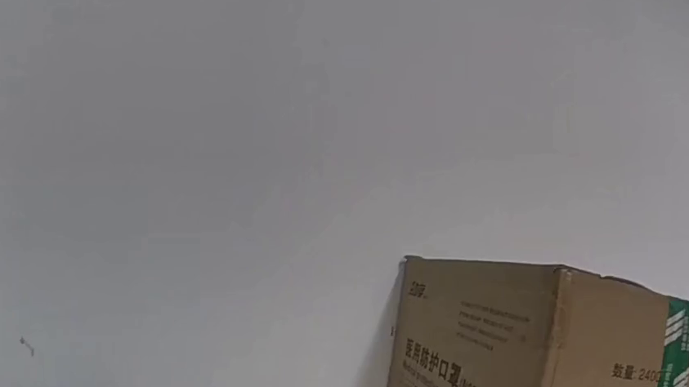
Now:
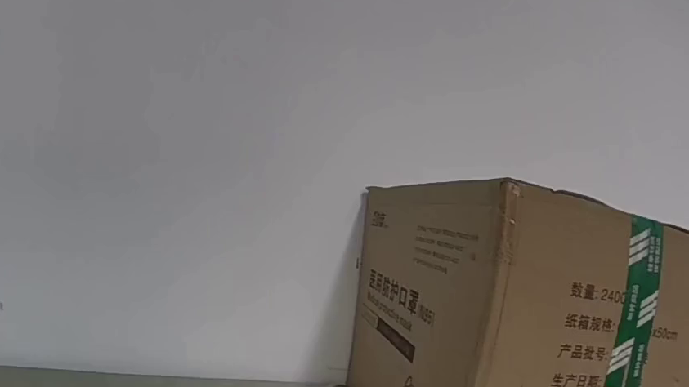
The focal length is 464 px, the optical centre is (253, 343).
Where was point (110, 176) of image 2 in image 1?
[153, 231]
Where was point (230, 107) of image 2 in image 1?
[275, 170]
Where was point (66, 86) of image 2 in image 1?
[113, 137]
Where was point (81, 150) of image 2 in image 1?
[124, 202]
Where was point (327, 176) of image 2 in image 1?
[367, 243]
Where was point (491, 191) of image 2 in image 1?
[544, 276]
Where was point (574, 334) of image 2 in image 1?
out of view
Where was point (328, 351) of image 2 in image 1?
out of view
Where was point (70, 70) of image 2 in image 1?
[118, 120]
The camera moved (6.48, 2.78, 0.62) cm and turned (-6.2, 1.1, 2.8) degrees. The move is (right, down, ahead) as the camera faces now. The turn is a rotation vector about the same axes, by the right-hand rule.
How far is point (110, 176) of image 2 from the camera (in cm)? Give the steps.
Same point in image 1: (153, 231)
Lens distortion: too large to triangulate
Estimated depth: about 102.3 cm
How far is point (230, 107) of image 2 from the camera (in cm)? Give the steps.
Same point in image 1: (275, 170)
Lens distortion: too large to triangulate
Estimated depth: about 98.9 cm
